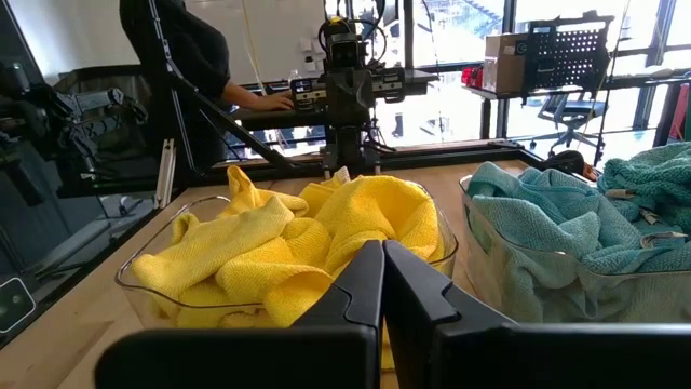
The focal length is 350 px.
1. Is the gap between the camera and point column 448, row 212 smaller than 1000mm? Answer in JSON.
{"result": true}
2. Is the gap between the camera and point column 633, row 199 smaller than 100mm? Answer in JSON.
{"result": false}
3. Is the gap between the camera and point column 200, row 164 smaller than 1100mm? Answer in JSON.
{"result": true}
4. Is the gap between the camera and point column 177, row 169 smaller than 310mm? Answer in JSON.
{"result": false}
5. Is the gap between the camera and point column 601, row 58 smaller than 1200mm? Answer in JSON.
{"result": false}
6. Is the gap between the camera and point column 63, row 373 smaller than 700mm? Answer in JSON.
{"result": true}
